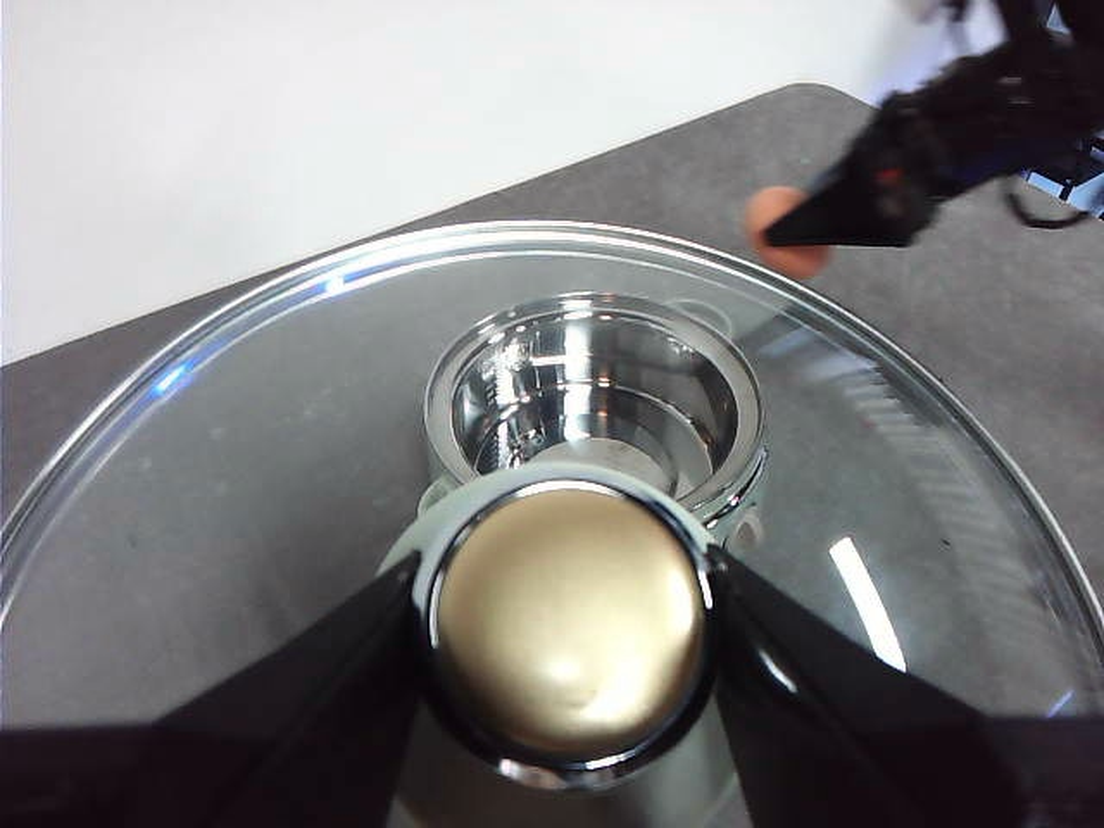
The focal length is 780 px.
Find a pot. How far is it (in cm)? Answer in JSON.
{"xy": [595, 406], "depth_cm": 60.6}
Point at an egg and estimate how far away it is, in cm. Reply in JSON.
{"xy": [771, 209], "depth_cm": 47.0}
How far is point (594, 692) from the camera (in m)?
0.098
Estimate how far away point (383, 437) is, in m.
0.694
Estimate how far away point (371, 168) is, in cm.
85.3
